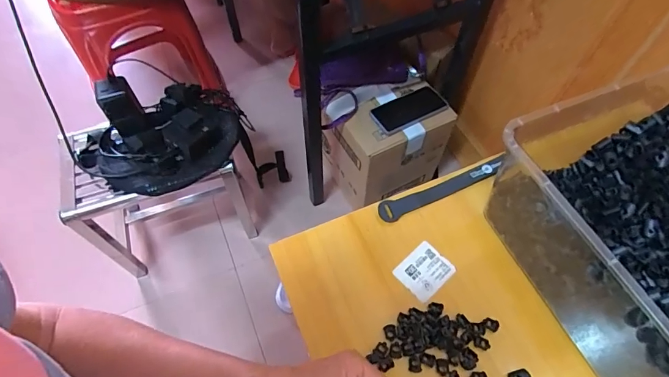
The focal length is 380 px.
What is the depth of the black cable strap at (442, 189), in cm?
48.9
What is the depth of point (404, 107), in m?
0.844
